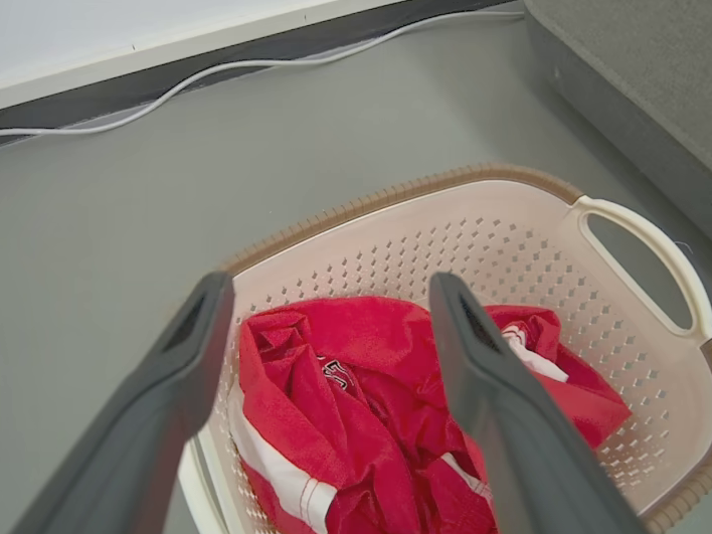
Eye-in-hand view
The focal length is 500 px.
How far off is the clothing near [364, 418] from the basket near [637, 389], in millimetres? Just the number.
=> 171
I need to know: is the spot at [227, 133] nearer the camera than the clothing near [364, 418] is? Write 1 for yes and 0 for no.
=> 0
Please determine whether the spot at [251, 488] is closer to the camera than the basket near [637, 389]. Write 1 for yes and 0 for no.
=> 1
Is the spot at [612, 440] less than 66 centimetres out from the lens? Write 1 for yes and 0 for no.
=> 1
